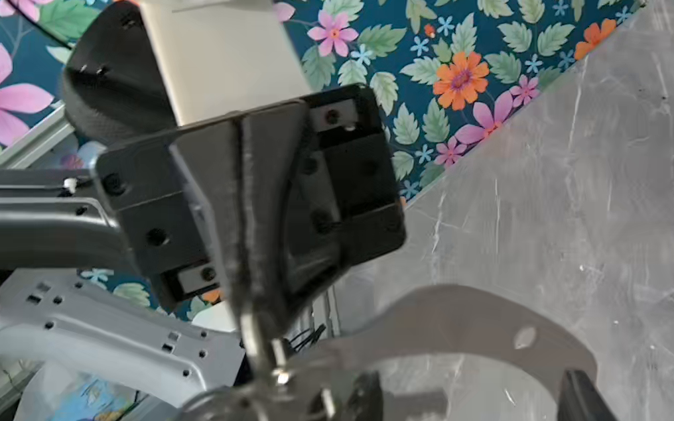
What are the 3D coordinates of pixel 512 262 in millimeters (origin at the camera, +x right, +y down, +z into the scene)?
(212, 61, 518)

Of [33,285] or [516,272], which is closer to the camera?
[33,285]

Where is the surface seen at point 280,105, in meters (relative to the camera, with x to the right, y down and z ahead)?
(-0.019, -0.037, 0.172)

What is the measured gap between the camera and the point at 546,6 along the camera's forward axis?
26.34 inches

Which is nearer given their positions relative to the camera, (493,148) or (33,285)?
(33,285)

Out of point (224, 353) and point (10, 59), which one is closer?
point (224, 353)

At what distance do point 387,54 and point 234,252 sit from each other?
24.44 inches

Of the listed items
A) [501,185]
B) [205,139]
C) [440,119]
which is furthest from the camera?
[440,119]

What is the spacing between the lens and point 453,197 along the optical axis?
0.665 m

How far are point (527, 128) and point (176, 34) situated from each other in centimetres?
58.6

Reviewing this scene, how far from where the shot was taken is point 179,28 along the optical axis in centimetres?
16.8

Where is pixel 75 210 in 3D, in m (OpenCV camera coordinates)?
(-0.147, -0.004, 0.326)

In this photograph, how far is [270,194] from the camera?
0.143 meters

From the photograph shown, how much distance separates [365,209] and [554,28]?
2.236 ft

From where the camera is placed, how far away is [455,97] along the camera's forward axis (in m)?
0.739

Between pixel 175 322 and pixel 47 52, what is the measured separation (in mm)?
383

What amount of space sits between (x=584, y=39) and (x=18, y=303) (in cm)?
80.4

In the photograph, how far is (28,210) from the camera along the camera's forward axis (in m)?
0.332

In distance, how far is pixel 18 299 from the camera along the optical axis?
44.7 centimetres

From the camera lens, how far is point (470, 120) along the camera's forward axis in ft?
2.505

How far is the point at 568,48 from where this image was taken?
708mm

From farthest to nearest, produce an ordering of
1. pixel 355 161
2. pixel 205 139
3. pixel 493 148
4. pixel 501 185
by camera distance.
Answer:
pixel 493 148, pixel 501 185, pixel 355 161, pixel 205 139

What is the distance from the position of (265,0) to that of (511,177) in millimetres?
510
